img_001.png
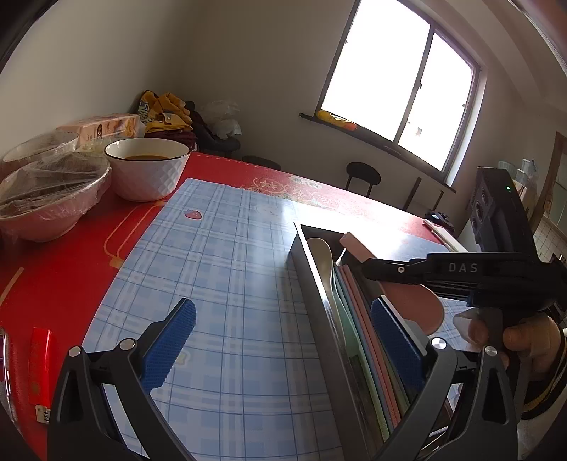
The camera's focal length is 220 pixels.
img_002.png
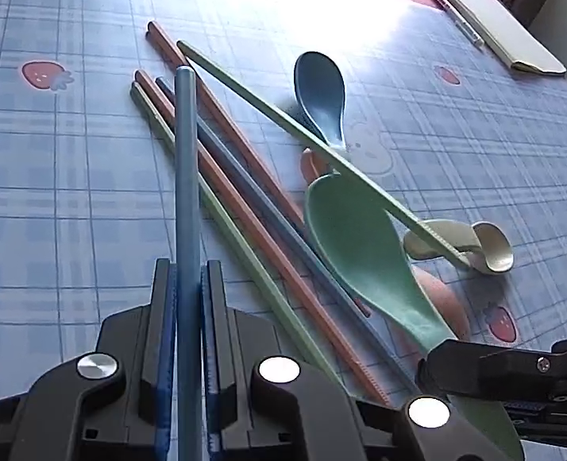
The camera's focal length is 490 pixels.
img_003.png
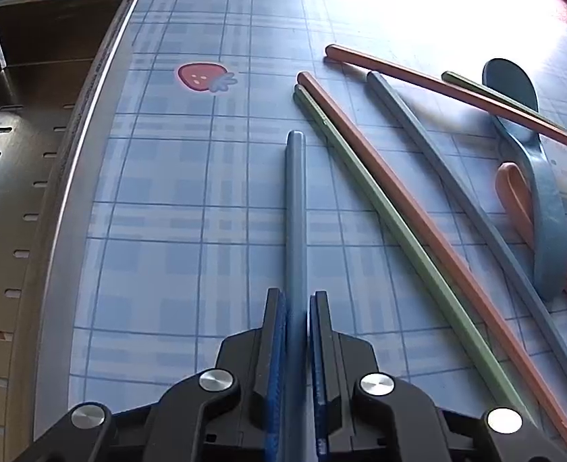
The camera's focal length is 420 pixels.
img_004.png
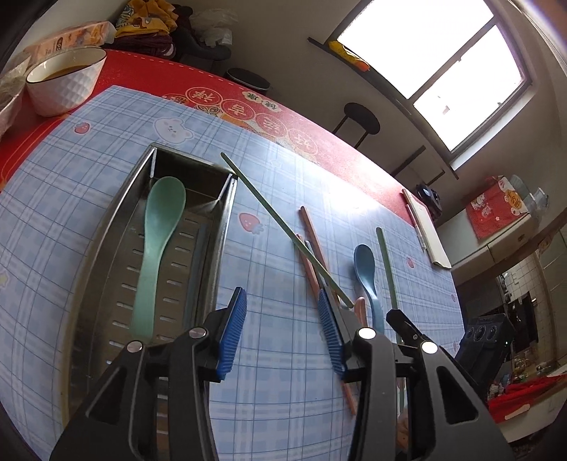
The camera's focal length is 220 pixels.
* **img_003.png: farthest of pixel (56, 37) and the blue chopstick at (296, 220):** Pixel (56, 37).
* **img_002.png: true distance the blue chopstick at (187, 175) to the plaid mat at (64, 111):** 5.0 inches.
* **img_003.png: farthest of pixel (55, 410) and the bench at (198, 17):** The bench at (198, 17).
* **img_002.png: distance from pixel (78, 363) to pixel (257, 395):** 1.3 inches.
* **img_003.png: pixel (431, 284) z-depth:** 5.6 inches.
